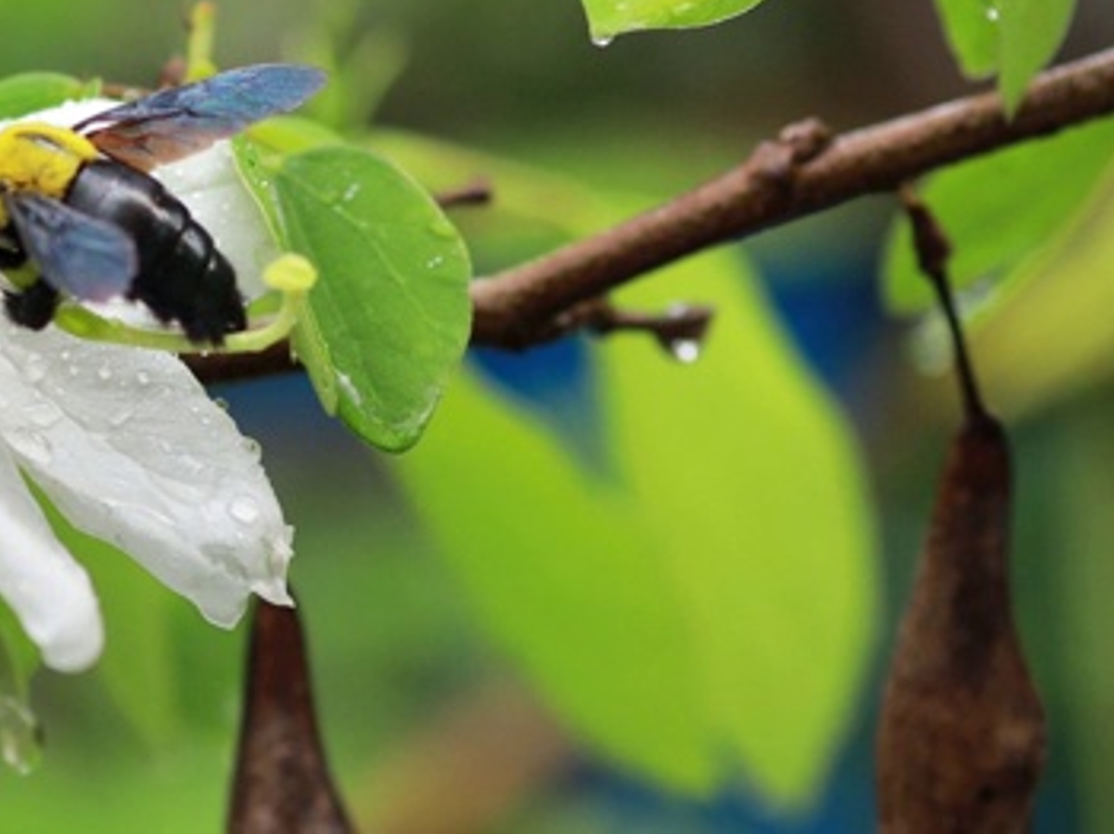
The small green leaflet located at x=370, y=288 measures 1.2 centimeters across.
From the viewpoint of this photo, the small green leaflet located at x=370, y=288 is 27.1 centimeters away.
In this image, the depth of the carpenter bee located at x=109, y=202 is roughly 24.3 centimeters.
